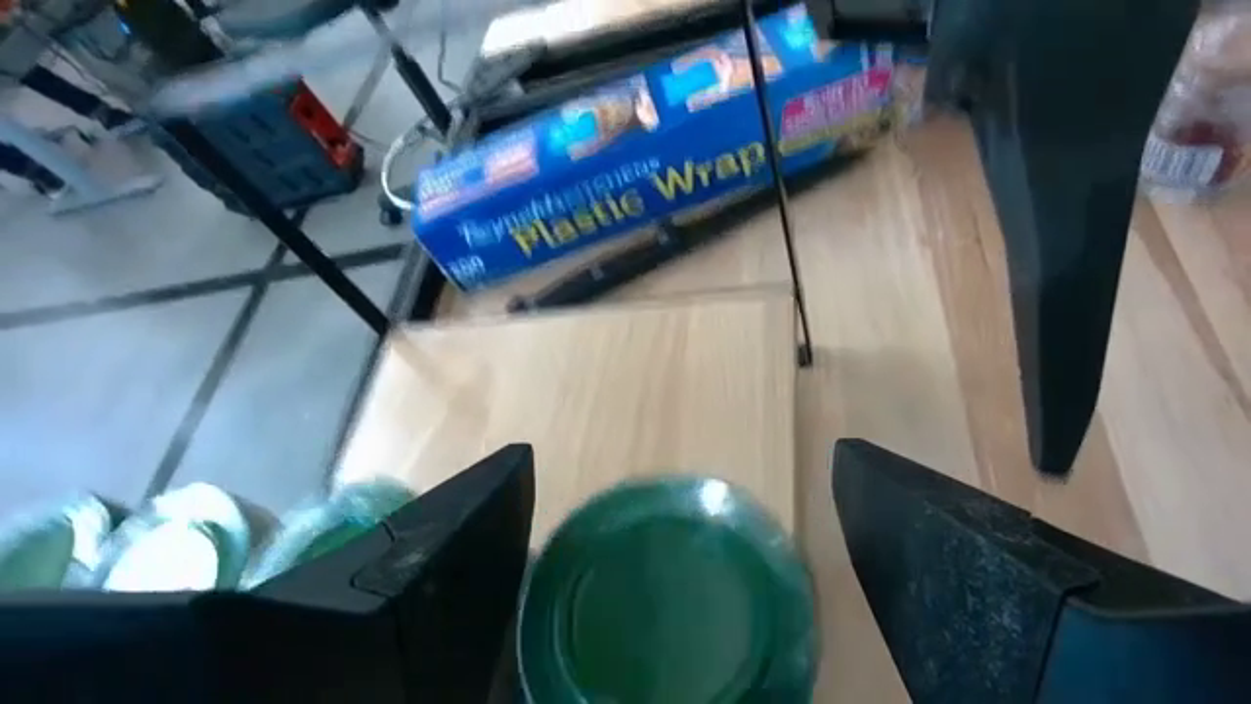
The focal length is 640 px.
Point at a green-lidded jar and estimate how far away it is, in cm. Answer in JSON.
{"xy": [333, 521], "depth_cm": 12.3}
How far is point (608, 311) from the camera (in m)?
0.28
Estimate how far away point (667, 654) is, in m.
0.09
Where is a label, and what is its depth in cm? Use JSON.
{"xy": [1179, 165], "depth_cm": 25.2}
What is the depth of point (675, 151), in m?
0.33
